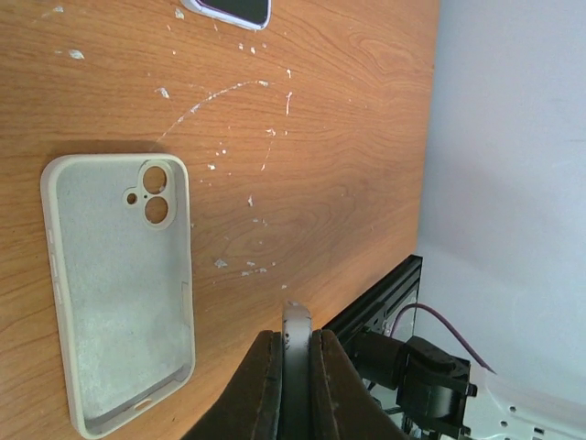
the phone case at [121, 257] lateral position vs fingertips = 9.5 cm to the left.
jaw tips to the phone case at [121, 257] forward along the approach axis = 9.7 cm.
